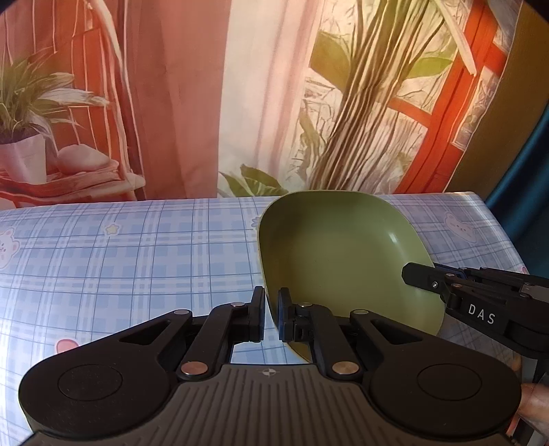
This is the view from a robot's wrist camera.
- Depth-wise, which is further back, the spot at pixel <85, 300> or the blue checked tablecloth near <137, 247>?
- the blue checked tablecloth near <137, 247>
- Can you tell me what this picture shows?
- A black robotic gripper is next to a glossy olive-green, rounded hollow container on a table with a checked cloth.
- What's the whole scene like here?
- A smooth green container with a rounded opening sits tilted on a pale blue checked cloth, with black gripper parts in the foreground. Behind it are wooden frames with leafy plants and reddish, pinkish surfaces. A potted plant stands at the left, and the right edge is dark.
- I want to know how far the spot at pixel <194, 120> is from the camera. Report lengths in mm. Roughly is fine.
- 274 mm
- Is the spot at pixel <172, 29> or the spot at pixel <431, 151> the nearer one?
- the spot at pixel <172, 29>
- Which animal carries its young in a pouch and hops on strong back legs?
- A kangaroo does.
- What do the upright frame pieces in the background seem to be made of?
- They look like they're made of wood.
